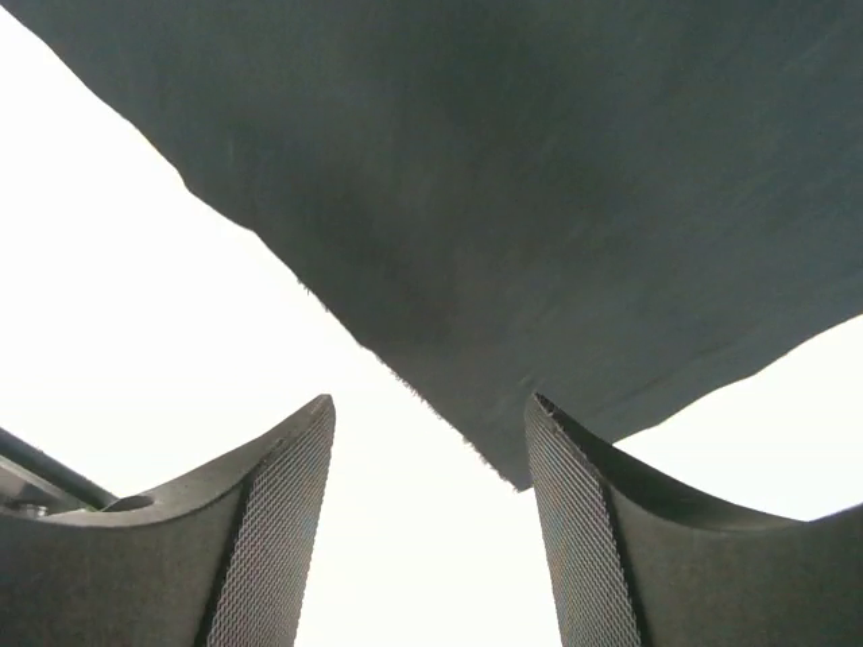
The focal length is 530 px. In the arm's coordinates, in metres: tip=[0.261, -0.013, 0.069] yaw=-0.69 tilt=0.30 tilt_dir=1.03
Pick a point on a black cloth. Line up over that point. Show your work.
Black cloth: at (588, 202)
Where the gripper would land: (436, 293)
Error right in the image ~ 0.050 m
Error up in the image ~ 0.038 m
Image right, in the arm's axes = (cos(yaw), sin(yaw)) = (cos(-0.69), sin(-0.69)) = (0.771, -0.637)
Image up, in the arm's axes = (-sin(yaw), cos(yaw)) = (0.637, 0.771)
Move = error right * image right + error up * image up = 0.050 * (0.771, -0.637) + 0.038 * (0.637, 0.771) = (0.063, -0.003) m
Target = tip + move = (0.261, -0.013) + (0.063, -0.003) = (0.324, -0.016) m
Distance to move = sqrt(0.063**2 + (-0.003)**2) = 0.063 m
Lined up before the move (within 0.02 m)? 0.063 >= 0.02, so no
